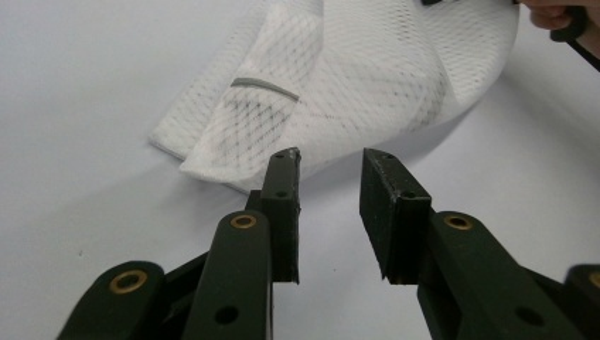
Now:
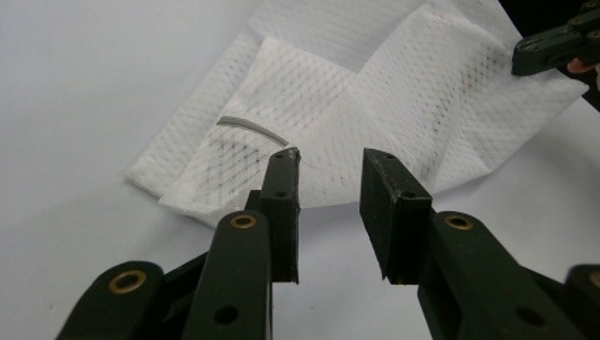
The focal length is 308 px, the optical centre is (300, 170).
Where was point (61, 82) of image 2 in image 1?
[83, 42]
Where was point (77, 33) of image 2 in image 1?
out of view
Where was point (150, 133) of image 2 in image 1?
[172, 97]
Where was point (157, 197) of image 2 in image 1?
[180, 159]
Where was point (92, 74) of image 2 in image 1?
[114, 36]
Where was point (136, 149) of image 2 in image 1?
[158, 111]
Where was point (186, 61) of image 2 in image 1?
[207, 28]
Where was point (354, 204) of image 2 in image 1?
hidden
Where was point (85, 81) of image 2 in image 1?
[107, 42]
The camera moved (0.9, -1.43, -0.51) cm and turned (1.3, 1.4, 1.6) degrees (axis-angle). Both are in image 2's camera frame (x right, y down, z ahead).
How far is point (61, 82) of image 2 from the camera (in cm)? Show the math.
Match in image 1: (83, 42)
Lens distortion: small
With the camera's turn undone = (83, 42) rotated by (-1.3, -1.4, -1.6) degrees = (70, 54)
Shift in y = 54 - 82 = -28 px
Pixels from centre = 54 - 170 = -116 px
Depth = (focal length * move down - pixels from centre * move ahead) / shift = (308 * (-1.43) - (-116) * (-0.51)) / (-28) = (-440.44 - 59.16) / (-28) = -499.6 / (-28) = 17.8 cm
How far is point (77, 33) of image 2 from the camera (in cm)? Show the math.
Match in image 1: out of view, so can't triangulate
Depth ~ 19.4 cm
